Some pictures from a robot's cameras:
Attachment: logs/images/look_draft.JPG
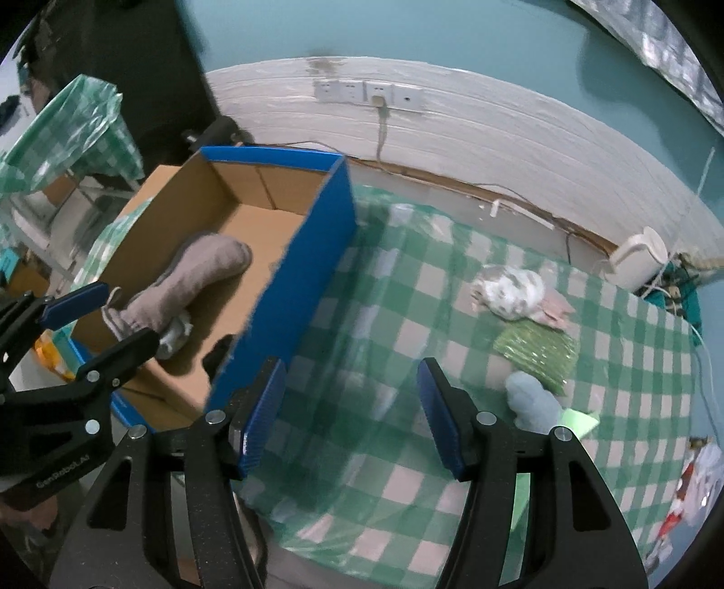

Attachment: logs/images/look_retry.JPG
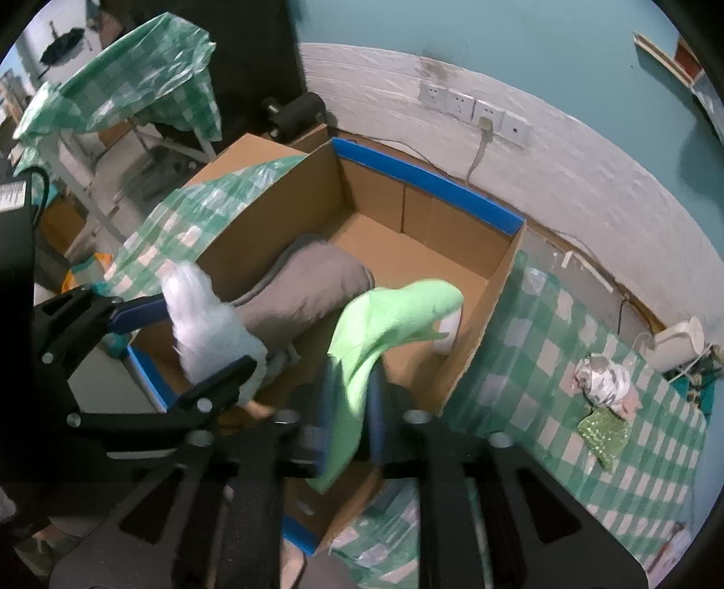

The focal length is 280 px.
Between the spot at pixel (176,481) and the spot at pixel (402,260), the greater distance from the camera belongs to the spot at pixel (402,260).
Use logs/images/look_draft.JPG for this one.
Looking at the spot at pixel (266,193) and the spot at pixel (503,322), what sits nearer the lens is the spot at pixel (503,322).
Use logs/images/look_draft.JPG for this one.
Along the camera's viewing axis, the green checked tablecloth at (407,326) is 27.0 cm out.
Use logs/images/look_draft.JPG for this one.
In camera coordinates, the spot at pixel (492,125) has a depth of 58.4 cm.
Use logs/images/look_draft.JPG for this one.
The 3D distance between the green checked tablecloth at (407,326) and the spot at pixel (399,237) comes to 10.3 cm.
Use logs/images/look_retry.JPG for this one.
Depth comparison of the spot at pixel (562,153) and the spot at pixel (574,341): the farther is the spot at pixel (562,153).
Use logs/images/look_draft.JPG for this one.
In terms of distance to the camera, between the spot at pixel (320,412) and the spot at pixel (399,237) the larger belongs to the spot at pixel (399,237).
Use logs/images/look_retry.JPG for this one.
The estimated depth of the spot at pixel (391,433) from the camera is 7.3 cm.
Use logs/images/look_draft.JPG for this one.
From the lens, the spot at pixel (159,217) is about 28.6 cm away.
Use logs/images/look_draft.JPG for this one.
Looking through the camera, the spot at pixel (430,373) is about 10.2 cm away.
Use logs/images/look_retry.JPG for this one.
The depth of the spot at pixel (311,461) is 6.5 cm.
